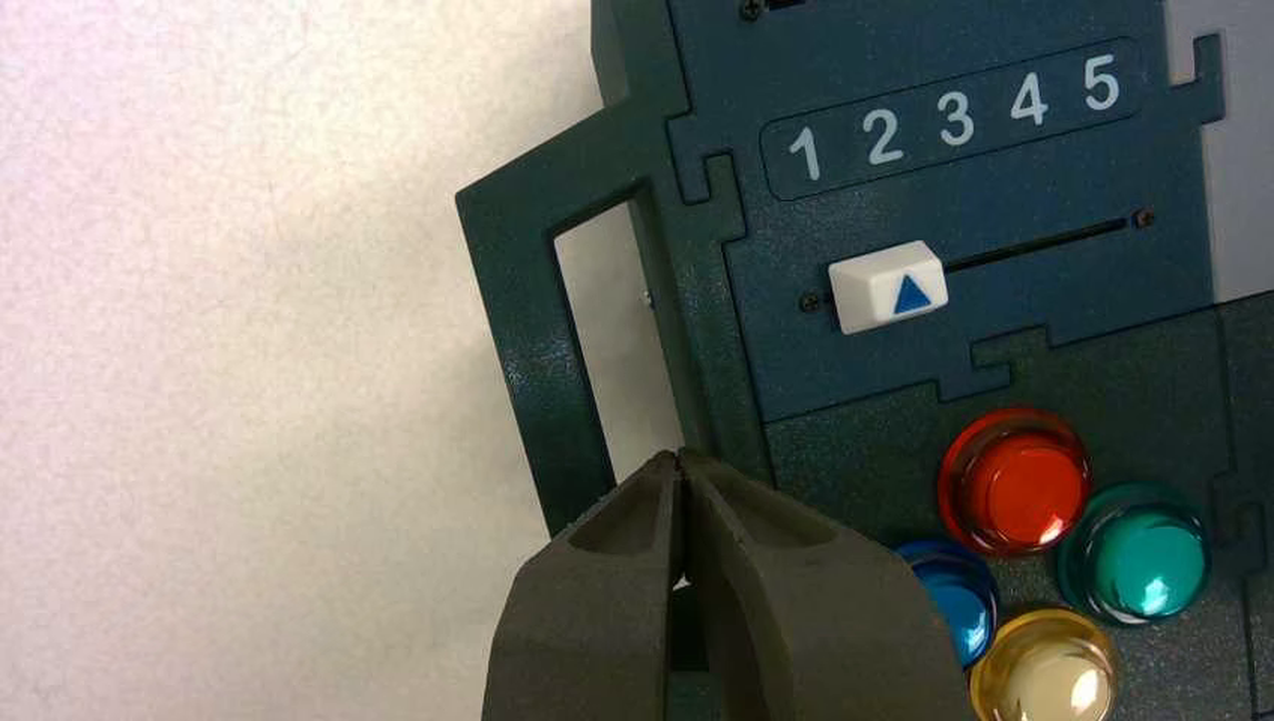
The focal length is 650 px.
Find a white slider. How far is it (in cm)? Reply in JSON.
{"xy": [888, 284], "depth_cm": 11.6}
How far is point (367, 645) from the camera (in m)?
0.227
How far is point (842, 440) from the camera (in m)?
0.135
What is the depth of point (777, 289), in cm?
12.9
